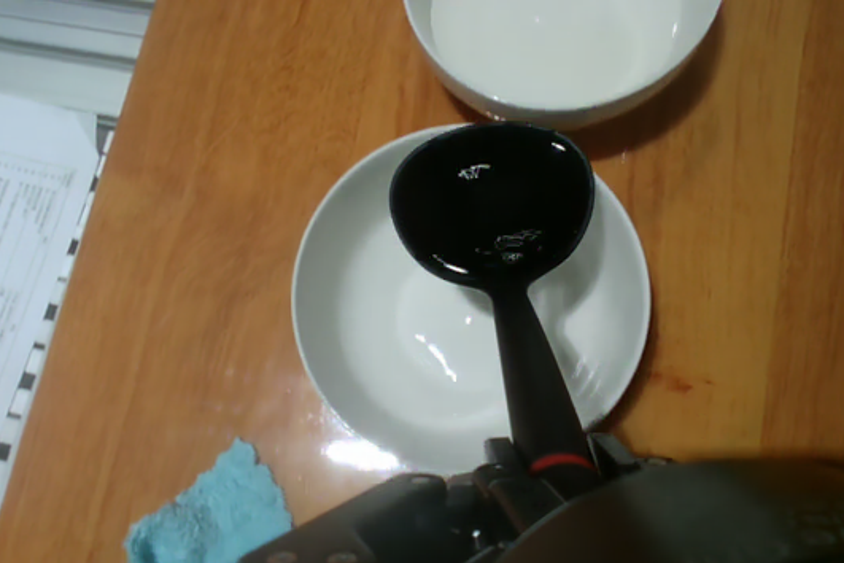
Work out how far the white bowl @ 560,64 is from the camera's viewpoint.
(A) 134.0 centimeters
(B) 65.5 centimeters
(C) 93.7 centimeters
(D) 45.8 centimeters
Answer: D
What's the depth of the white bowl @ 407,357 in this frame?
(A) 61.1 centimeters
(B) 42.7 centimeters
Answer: B
